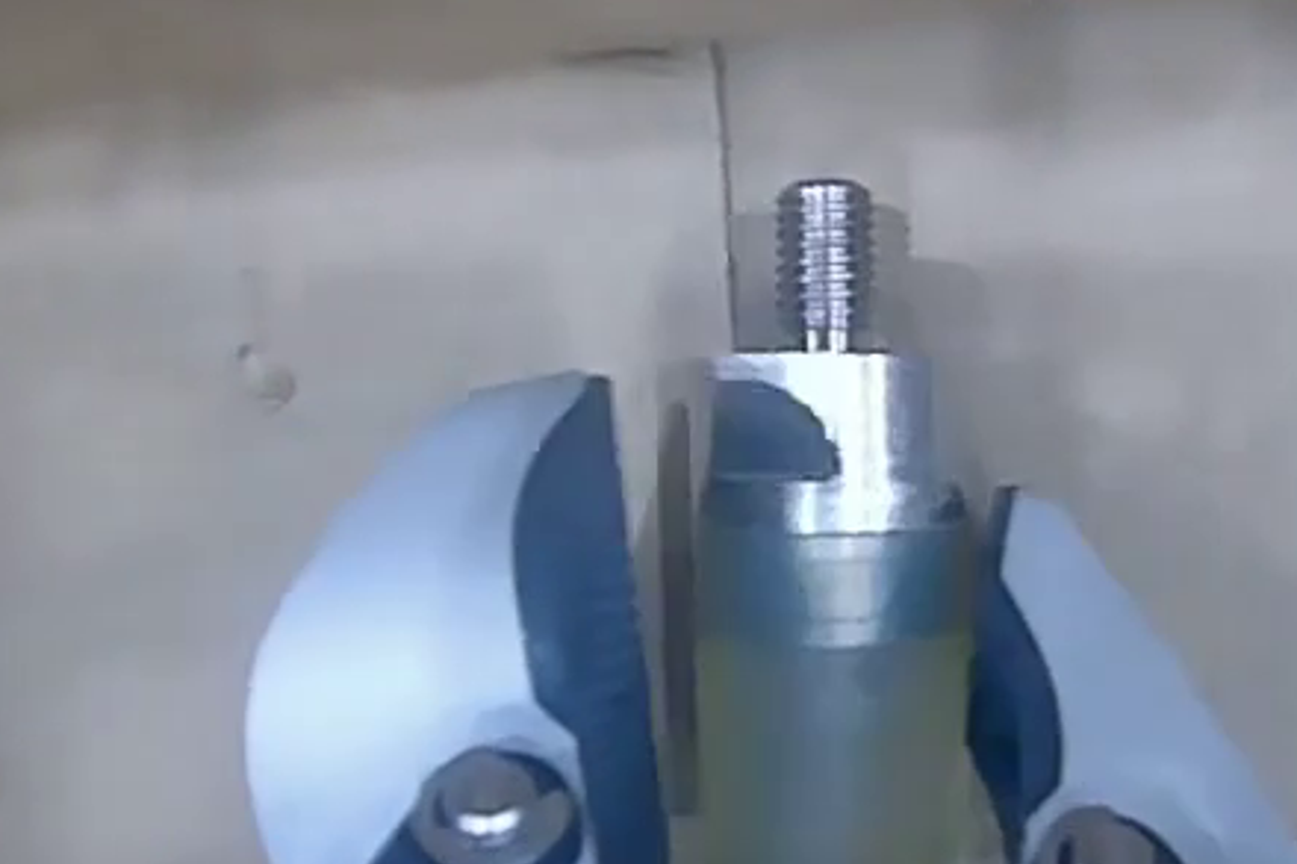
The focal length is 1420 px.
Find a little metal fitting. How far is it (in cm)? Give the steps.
Position in the image: (829, 541)
Endpoints: (697, 533), (971, 533)
Size in pixels = 971 - 697 = 274 px
Physical size ≈ 2.3 cm
Distance = focal length × physical size / size in pixels = 1420 × 2.3 / 274 = 11.9 cm
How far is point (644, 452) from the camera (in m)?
0.141
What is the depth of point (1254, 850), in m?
0.098
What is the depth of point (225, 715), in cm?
14.7
